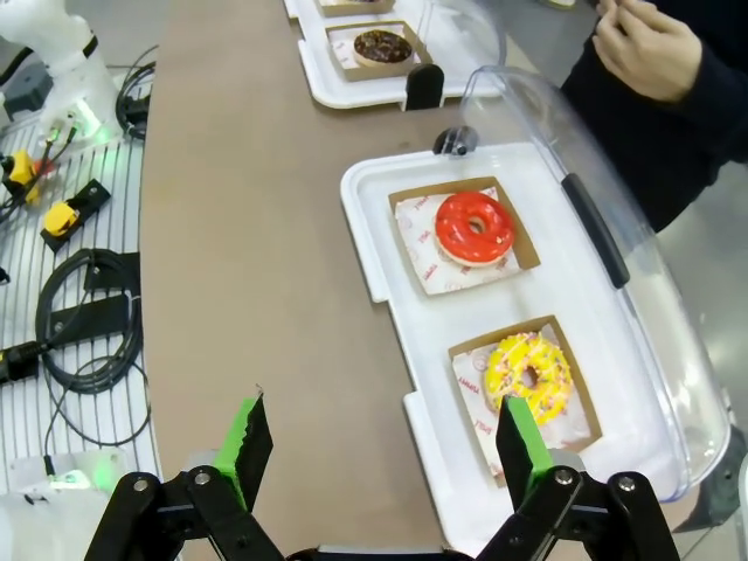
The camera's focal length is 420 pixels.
**Question:** More than 4cm wide: is that true of the red donut at (473, 228)?
**Answer:** Yes

**Question:** Depth reading at the yellow donut at (526, 353)?
**Answer:** 40cm.

